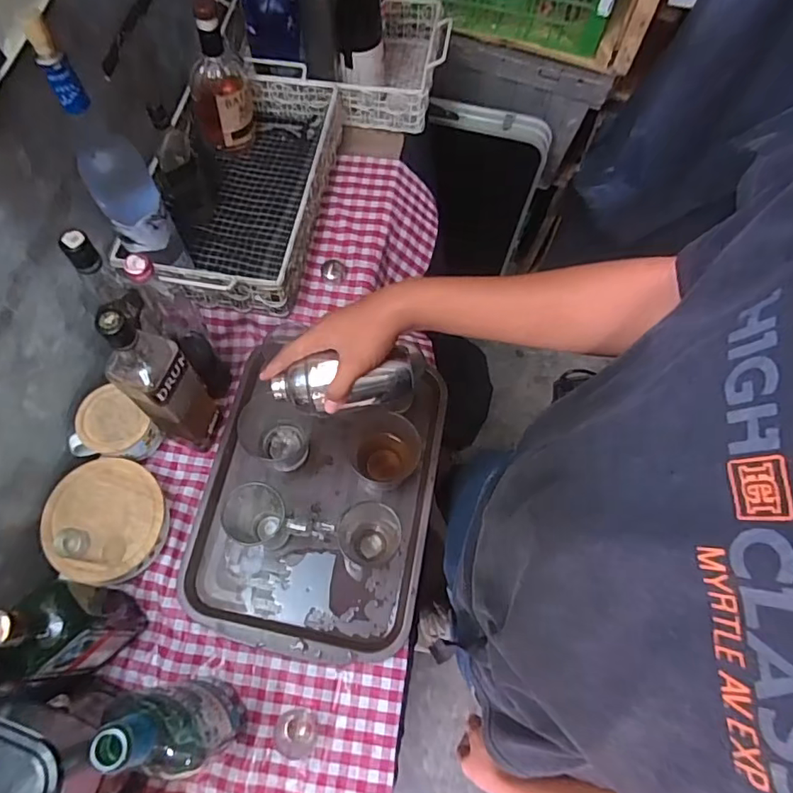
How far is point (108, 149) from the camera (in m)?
0.600
